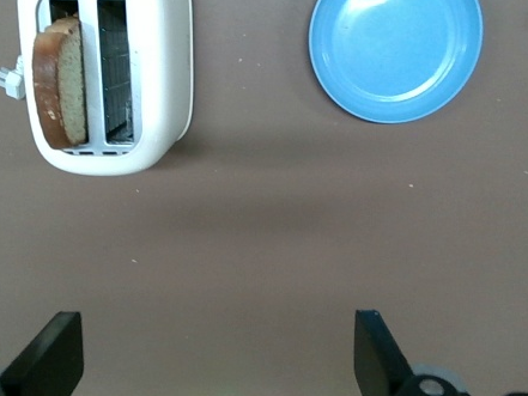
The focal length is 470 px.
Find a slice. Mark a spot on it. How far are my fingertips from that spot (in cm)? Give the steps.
Where the fingertips would meet: pixel (220, 320), depth ≈ 16.4 cm
Slice: pixel (58, 49), depth ≈ 35.7 cm
Ahead = object depth - fingertip depth = 35.7 - 16.4 = 19.3 cm
Right of the fingertips ≈ -13.7 cm
Down from the fingertips ≈ -13.6 cm
Straight-line distance = √(ahead² + right² + down²) = √(19.3² + (-13.7)² + (-13.6)²) = 27.3 cm
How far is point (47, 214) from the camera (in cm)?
61.3
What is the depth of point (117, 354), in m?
0.66
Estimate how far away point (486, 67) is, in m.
0.56
